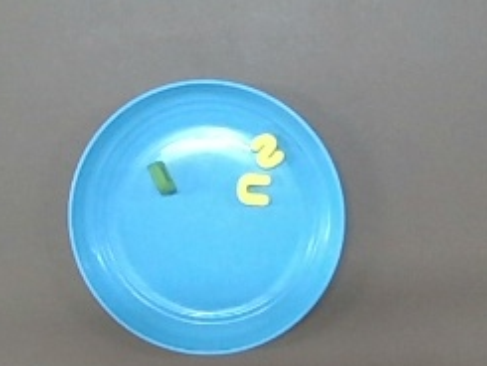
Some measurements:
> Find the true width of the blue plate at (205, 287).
19.7 cm
